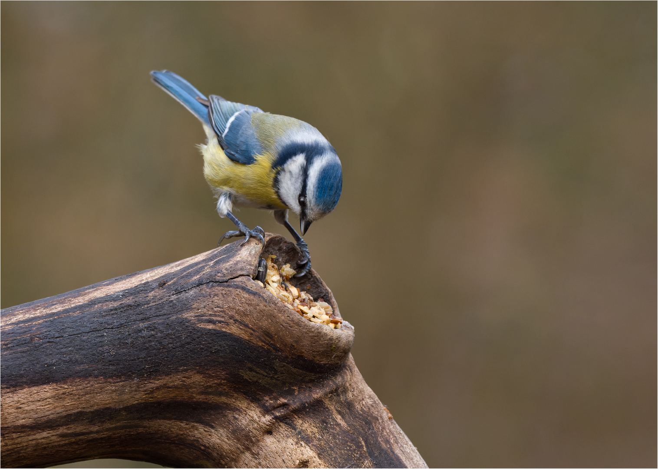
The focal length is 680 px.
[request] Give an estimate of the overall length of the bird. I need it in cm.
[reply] 10.6 cm
